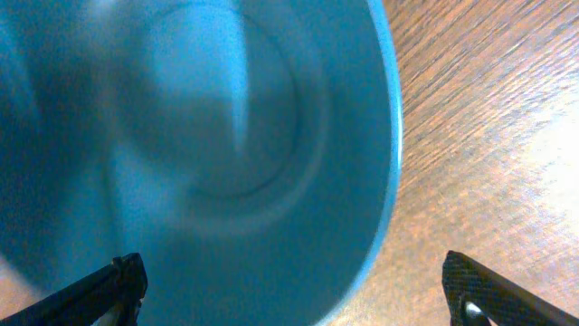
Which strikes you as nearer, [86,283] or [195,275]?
[86,283]

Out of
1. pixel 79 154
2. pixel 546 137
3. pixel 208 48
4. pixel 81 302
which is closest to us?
pixel 81 302

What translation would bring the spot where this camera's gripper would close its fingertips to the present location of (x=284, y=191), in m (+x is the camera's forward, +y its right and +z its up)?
(0.051, -0.001, 0.020)

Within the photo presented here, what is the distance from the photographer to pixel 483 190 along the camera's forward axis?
0.12 metres

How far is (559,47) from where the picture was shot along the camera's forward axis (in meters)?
0.10

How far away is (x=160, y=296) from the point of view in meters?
0.13

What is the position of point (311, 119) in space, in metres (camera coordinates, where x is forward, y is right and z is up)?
(0.129, 0.011, 0.019)

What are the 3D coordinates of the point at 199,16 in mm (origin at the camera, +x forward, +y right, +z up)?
(129, -39, 64)

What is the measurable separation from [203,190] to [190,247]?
0.100 ft

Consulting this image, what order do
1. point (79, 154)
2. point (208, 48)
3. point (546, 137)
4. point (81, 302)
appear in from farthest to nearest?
1. point (79, 154)
2. point (208, 48)
3. point (546, 137)
4. point (81, 302)

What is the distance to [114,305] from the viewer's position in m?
0.08

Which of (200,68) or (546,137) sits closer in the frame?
(546,137)

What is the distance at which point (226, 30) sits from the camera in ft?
0.42

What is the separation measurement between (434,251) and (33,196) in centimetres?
18.9

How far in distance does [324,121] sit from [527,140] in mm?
78

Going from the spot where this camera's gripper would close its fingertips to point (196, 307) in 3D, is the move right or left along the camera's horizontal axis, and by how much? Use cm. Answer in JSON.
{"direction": "left", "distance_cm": 3.9}

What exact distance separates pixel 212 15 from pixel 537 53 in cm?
12.6

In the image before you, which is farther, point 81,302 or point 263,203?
point 263,203

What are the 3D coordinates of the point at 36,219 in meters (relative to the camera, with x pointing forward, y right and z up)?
(0.134, -0.115, -0.027)

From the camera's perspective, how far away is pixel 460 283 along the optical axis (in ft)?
0.28

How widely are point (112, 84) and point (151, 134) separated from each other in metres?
0.03

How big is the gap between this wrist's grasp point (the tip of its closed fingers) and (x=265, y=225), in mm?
56

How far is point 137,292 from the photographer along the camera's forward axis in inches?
3.57

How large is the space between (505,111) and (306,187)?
0.277 feet

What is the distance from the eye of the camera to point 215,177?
0.15m

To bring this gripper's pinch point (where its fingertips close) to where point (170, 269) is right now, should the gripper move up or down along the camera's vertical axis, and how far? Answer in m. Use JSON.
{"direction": "down", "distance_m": 0.018}

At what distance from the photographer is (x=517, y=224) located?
0.12 meters
